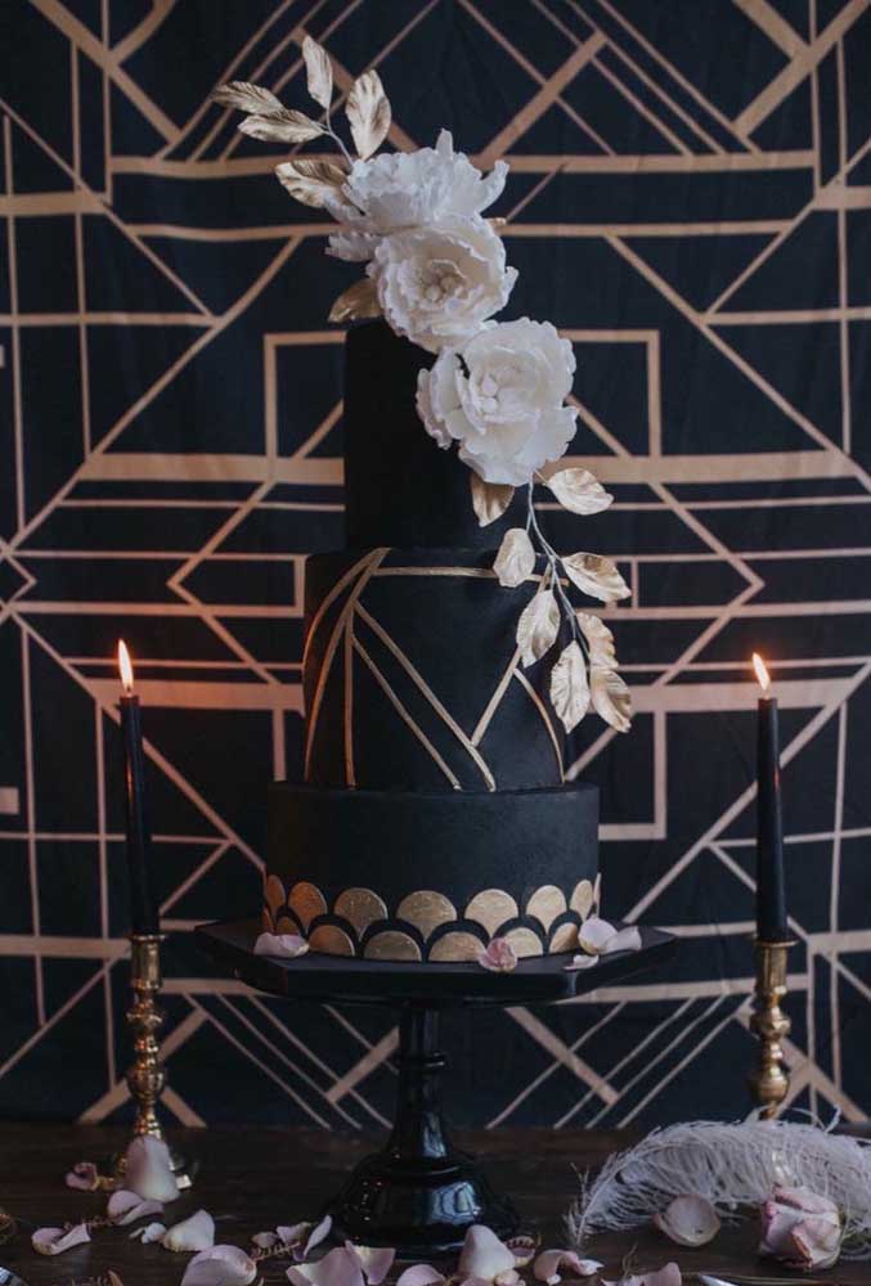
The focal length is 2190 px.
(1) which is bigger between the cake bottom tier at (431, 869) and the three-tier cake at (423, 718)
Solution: the three-tier cake
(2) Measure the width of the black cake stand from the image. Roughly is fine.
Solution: approximately 1 foot
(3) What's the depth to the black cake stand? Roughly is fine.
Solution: approximately 4 feet
